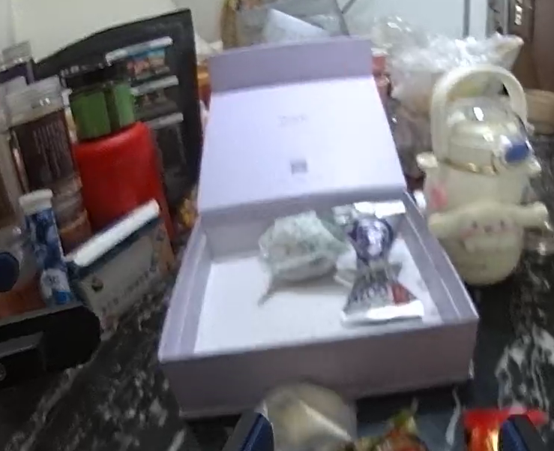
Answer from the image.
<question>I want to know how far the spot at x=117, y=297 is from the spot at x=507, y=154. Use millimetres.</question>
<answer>381 millimeters.</answer>
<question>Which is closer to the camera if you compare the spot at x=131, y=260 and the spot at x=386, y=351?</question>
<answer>The spot at x=386, y=351.</answer>
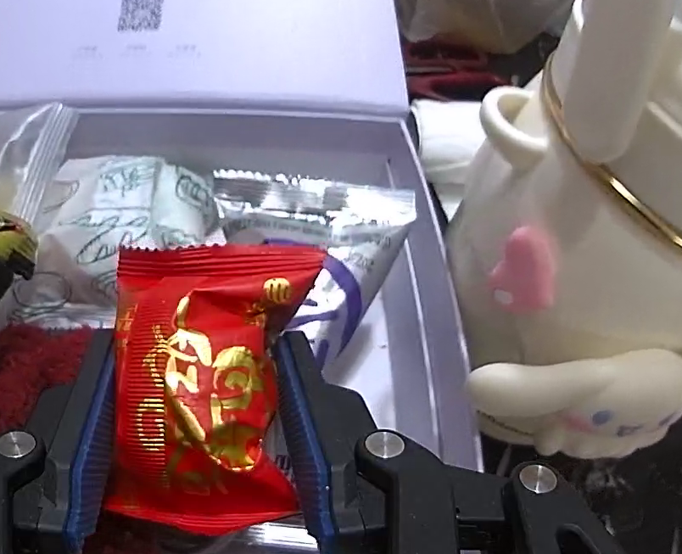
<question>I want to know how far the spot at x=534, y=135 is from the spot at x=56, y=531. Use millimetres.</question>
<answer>128 millimeters.</answer>
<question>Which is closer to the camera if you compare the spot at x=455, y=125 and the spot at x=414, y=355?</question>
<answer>The spot at x=414, y=355.</answer>
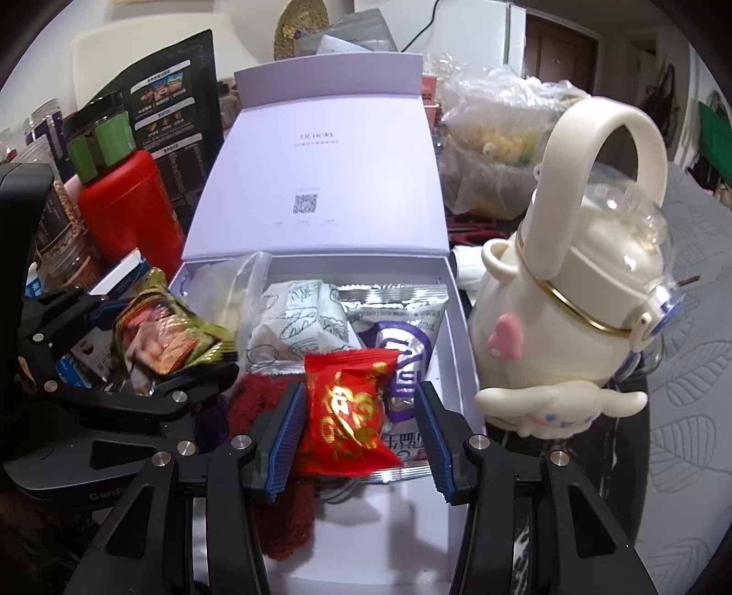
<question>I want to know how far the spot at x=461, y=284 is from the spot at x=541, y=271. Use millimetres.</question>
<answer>146 millimeters.</answer>
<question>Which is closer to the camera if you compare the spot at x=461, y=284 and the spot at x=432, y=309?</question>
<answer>The spot at x=432, y=309.</answer>
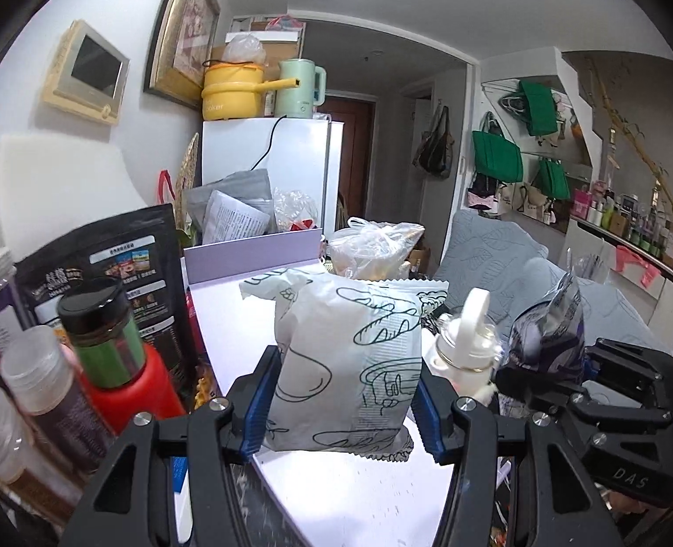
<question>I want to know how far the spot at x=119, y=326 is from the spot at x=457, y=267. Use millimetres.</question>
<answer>969 millimeters.</answer>
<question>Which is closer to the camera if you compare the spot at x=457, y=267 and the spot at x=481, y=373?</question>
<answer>The spot at x=481, y=373.</answer>
